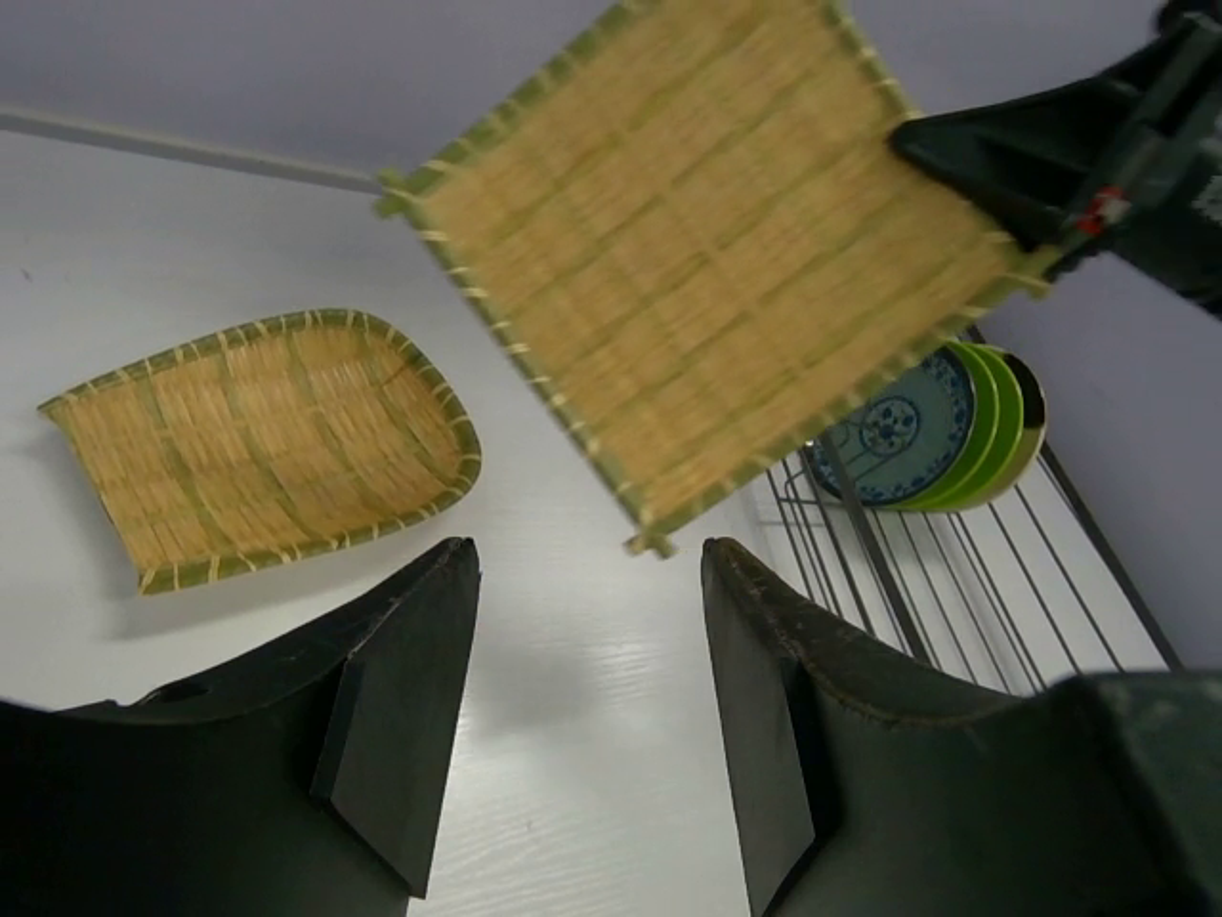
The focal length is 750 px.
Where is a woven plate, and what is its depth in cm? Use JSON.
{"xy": [291, 438], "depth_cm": 42.5}
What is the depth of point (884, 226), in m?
0.326
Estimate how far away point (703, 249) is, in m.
0.335
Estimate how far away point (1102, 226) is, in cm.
28.8
